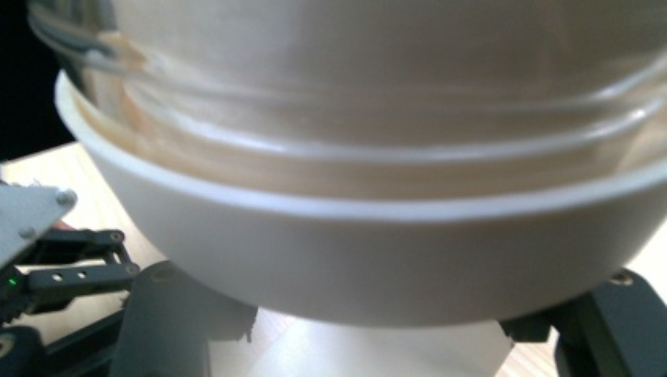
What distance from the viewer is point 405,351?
0.193 metres

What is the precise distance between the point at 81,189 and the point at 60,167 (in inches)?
2.23

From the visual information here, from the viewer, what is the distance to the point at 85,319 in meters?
0.220

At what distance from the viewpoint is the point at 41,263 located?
0.575 ft

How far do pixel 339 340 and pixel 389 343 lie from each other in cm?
2.9

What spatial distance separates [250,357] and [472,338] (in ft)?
0.426

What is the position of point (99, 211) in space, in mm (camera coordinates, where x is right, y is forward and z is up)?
(-212, 309, -21)

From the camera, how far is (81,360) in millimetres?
200

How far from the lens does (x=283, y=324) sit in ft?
0.718

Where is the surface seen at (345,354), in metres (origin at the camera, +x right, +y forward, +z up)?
(0.007, 0.194, -0.095)

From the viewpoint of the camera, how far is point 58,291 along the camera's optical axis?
0.167m

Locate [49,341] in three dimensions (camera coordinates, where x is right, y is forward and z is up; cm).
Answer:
(-17.5, 21.0, -9.5)

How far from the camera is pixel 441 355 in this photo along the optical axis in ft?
0.621

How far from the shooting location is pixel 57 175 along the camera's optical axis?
1.146 feet

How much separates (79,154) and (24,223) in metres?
0.298

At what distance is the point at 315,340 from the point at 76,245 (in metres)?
0.142

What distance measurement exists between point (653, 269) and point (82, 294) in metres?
0.372

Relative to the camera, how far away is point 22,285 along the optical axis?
0.157 metres
